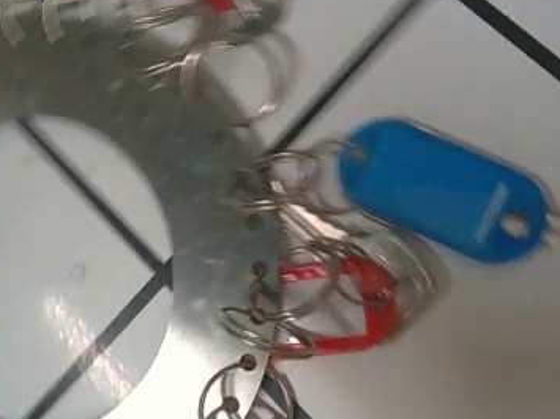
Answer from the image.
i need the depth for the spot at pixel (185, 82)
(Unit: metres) around 0.163 metres
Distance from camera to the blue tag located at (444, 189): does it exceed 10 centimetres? yep
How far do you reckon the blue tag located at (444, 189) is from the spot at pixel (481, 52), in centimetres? around 3.4 centimetres
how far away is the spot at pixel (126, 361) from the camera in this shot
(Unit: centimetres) around 16.0 centimetres
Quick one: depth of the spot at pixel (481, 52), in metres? around 0.148 metres
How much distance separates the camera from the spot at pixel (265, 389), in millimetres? around 152 millimetres
